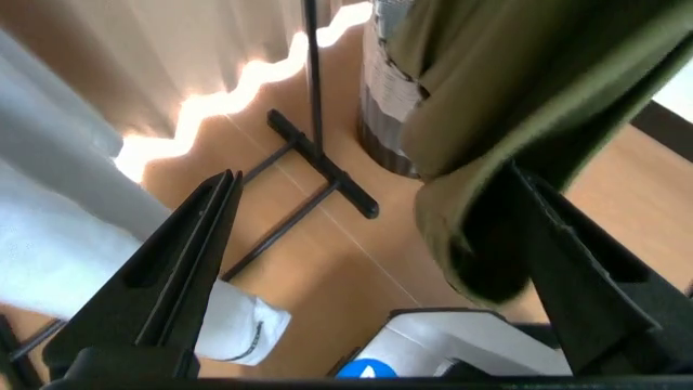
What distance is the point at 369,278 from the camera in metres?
0.789

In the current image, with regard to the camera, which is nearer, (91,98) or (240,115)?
(91,98)

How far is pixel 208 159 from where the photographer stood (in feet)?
2.866

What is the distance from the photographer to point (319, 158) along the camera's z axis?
860mm

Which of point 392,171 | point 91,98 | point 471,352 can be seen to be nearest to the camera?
point 471,352

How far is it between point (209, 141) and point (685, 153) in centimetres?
128.5

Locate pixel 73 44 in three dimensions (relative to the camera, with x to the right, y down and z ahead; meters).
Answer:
(-0.445, -0.248, 0.578)

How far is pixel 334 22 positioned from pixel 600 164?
83.2 centimetres

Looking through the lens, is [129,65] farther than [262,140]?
No

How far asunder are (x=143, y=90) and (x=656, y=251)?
1235 mm

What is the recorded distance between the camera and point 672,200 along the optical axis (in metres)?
0.906

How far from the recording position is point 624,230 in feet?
2.848

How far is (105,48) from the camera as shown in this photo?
2.025 feet

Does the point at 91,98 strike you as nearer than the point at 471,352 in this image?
No

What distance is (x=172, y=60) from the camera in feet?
2.389

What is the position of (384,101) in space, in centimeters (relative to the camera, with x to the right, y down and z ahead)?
(7.2, -16.0, 60.3)

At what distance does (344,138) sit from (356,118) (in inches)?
2.75

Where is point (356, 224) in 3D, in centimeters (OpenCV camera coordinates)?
(3.4, 7.0, 83.6)

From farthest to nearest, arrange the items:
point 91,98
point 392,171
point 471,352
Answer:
point 392,171 → point 91,98 → point 471,352

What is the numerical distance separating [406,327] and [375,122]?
392 mm

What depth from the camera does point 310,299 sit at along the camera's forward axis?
76.1cm

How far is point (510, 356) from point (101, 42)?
0.831 metres

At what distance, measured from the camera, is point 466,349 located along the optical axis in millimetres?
500
